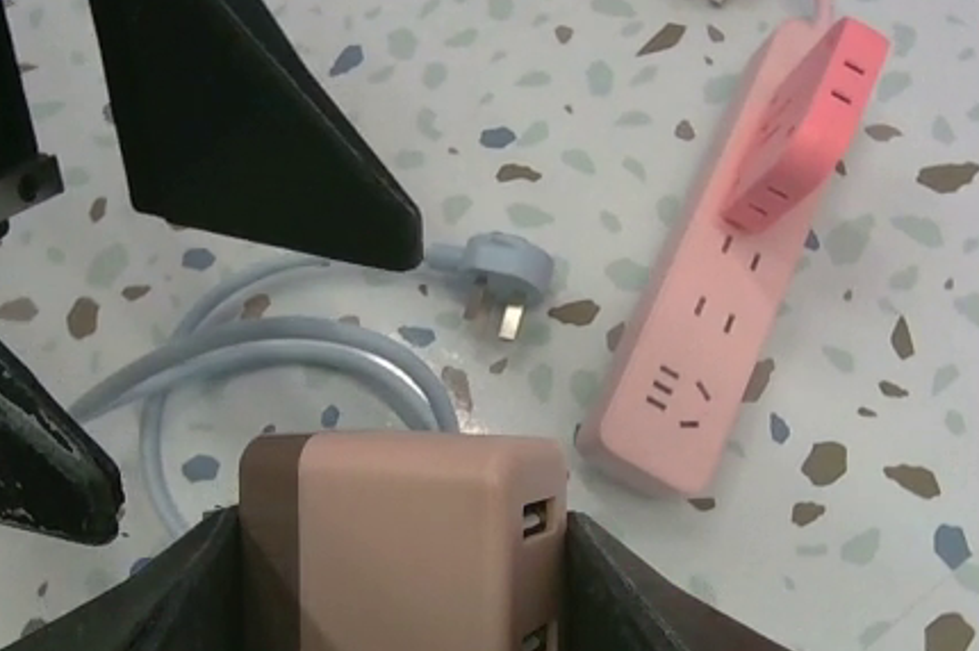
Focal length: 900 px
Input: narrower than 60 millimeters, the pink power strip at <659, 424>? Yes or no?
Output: Yes
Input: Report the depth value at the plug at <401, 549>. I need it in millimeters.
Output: Approximately 120 millimeters.
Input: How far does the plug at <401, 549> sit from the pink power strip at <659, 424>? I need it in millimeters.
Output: It's about 209 millimeters.
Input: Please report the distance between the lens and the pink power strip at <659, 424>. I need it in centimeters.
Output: Close to 30.9 centimeters.
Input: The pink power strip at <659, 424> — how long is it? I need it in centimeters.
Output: I make the pink power strip at <659, 424> about 16.8 centimeters.
